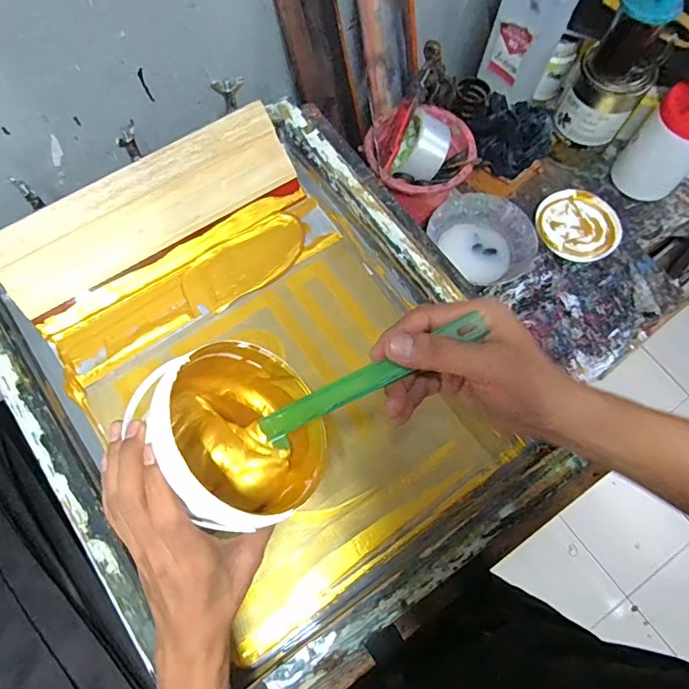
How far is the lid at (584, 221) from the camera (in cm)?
74.6
